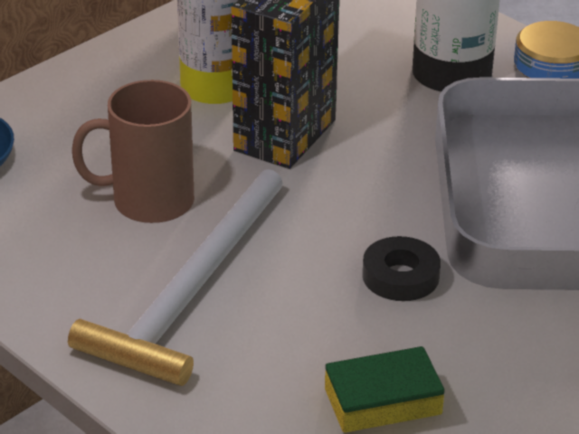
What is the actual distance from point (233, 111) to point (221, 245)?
0.600ft

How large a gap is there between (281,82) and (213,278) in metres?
0.212

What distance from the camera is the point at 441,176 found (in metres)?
1.616

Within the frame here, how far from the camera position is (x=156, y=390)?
1.402 meters

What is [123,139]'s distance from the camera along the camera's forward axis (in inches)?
60.34

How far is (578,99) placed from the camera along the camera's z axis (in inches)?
67.64

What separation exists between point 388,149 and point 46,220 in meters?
0.358

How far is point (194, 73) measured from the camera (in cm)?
173.0

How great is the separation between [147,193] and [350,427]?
33.8 cm

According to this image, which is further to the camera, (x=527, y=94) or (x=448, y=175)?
(x=527, y=94)

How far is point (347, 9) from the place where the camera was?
1905 millimetres

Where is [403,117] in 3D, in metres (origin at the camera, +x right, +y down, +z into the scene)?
(0.121, -0.104, 1.730)

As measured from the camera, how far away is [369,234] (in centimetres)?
157.3

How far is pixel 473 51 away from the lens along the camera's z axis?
5.704 ft

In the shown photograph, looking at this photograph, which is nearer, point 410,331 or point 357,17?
point 410,331

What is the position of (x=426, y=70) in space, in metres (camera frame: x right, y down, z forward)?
(0.147, -0.158, 1.765)

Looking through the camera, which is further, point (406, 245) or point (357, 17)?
point (357, 17)
